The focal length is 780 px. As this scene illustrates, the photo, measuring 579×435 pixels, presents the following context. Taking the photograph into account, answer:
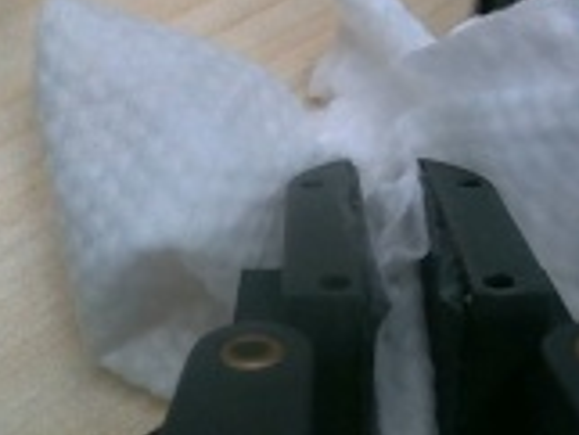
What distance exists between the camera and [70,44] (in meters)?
0.10

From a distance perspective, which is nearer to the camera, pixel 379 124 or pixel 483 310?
pixel 483 310

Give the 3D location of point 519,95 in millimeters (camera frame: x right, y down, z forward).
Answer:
(27, -15, 91)

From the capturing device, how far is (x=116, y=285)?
0.297 ft

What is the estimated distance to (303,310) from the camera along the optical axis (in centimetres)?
7.3

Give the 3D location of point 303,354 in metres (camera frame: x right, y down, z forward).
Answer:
(0.001, 0.011, 0.066)

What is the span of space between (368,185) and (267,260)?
0.02 m

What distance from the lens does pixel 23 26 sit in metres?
0.12

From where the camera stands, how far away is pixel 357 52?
11.3cm

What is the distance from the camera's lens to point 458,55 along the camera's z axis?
9.8cm

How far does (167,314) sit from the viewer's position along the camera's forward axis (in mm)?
94

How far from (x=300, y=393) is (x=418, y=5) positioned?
99 millimetres

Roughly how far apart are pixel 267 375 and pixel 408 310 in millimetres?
28

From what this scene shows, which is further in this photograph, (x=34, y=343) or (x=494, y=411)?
(x=34, y=343)

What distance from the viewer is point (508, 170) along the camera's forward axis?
9.1 cm

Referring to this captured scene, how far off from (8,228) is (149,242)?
2.5cm

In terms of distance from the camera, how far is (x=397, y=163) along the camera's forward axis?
9.9 cm

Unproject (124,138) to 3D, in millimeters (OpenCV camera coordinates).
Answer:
(-20, -10, 95)

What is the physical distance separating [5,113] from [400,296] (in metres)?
0.06

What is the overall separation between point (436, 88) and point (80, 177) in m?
0.05
